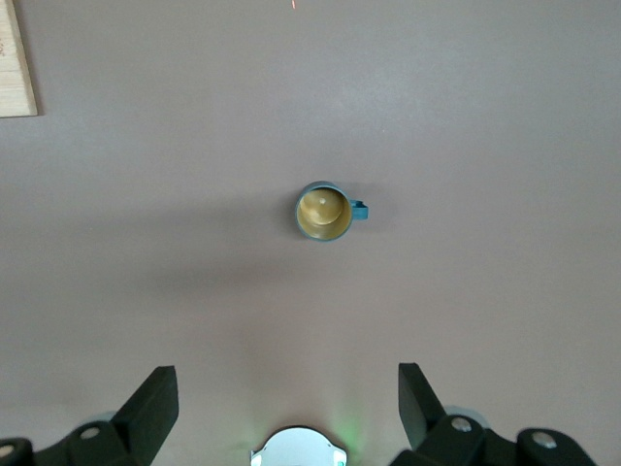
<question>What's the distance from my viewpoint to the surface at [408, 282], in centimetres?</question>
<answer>roughly 65.0 centimetres</answer>
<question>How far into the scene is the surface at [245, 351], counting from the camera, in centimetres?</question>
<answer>roughly 68.4 centimetres</answer>
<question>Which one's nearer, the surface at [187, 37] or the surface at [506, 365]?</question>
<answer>the surface at [187, 37]</answer>
